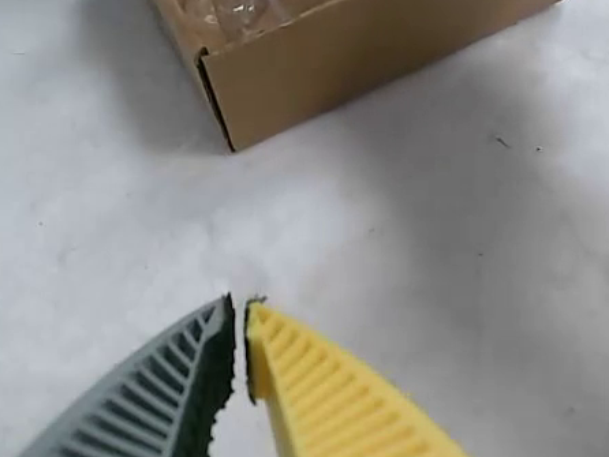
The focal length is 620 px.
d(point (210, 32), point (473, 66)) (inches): 4.5
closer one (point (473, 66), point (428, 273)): point (428, 273)
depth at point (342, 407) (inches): 4.0
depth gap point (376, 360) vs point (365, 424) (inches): 3.7
